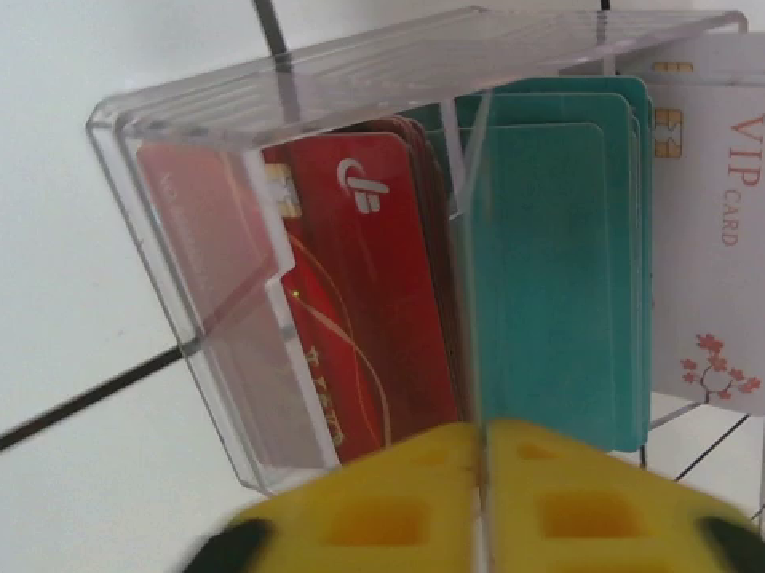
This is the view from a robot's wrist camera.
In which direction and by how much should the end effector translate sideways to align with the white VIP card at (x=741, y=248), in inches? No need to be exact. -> right: 2 inches
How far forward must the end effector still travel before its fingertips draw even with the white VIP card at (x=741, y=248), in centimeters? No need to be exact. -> 6 centimeters
